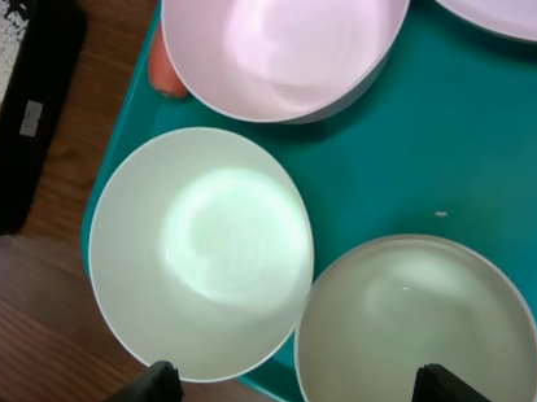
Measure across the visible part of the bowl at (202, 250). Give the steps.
Physical span ≈ 11.8 cm
Opposite edges: (200, 129), (200, 381)
Span in the image = 381 - 129 = 252 px
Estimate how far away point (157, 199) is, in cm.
23.2
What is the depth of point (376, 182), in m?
0.220
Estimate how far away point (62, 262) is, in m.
0.283
